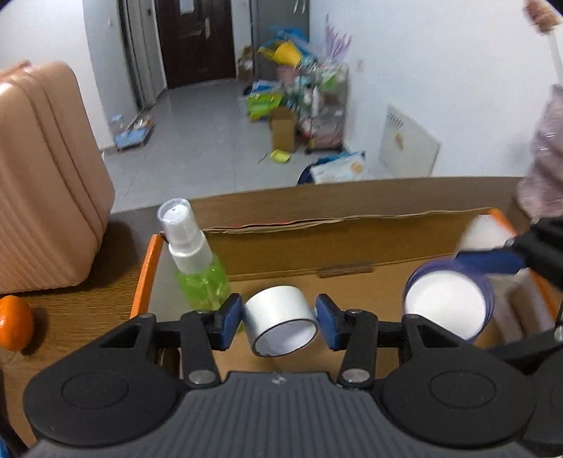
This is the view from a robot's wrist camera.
**Question:** Starting from the middle of the photo, should the arm slide left or right to avoid the white cap at pixel (188, 245)?
**Answer:** right

**Question:** To set a cup down right next to the white cap at pixel (188, 245), which side of the image should it go on, left or right?
**Answer:** left

